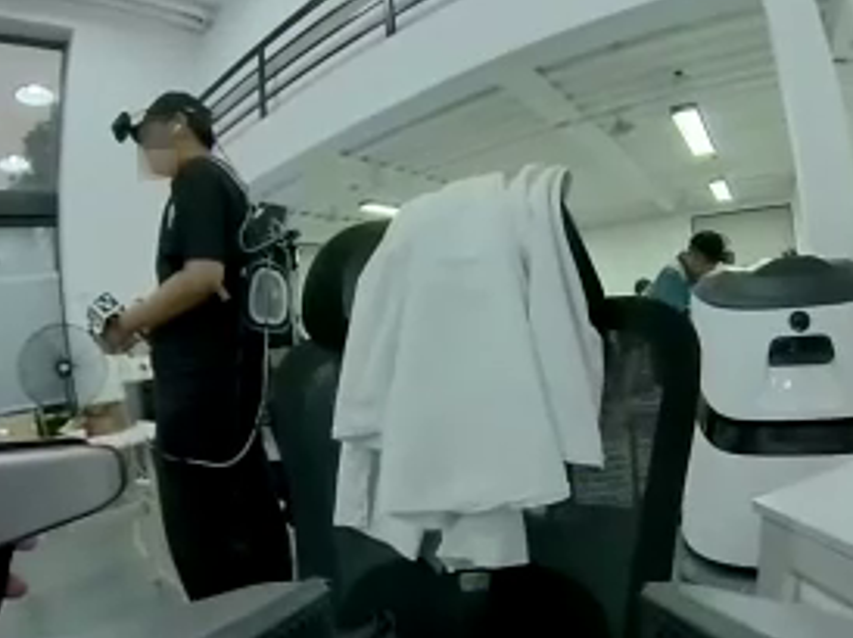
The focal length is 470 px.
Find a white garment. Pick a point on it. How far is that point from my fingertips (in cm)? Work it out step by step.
Where the fingertips would meet: pixel (454, 574), depth: about 10.7 cm
White garment: pixel (468, 406), depth: about 41.6 cm
Ahead = object depth - fingertip depth = 41.6 - 10.7 = 30.9 cm
Right of the fingertips: about -0.6 cm
Down from the fingertips: about -0.6 cm
Total distance = sqrt(ahead^2 + right^2 + down^2) = sqrt(30.9^2 + (-0.6)^2 + (-0.6)^2) = 30.9 cm
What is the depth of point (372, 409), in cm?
44.1
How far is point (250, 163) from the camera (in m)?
3.51
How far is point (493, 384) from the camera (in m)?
0.41
